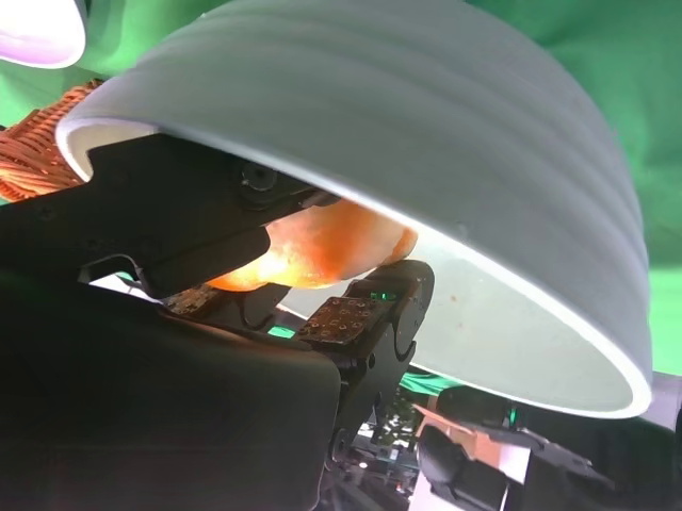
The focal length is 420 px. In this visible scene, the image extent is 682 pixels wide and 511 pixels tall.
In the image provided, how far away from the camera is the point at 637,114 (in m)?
0.147

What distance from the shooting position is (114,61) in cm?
22.6

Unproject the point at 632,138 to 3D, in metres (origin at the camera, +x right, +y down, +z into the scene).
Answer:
(0.111, -0.045, 0.159)

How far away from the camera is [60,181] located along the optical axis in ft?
0.759

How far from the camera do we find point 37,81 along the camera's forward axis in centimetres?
30.0

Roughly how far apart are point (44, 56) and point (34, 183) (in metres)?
0.067

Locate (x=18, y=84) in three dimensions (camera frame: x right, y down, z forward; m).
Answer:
(-0.254, -0.132, 0.319)

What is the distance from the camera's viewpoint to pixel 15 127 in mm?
240

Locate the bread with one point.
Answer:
(319, 251)

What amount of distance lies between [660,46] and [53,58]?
263mm

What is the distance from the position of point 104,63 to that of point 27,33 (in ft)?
0.114

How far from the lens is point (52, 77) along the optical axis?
28.6 centimetres

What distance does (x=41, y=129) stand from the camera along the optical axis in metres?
0.244

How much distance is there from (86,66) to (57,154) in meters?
0.055

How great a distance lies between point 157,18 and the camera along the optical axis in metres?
0.181
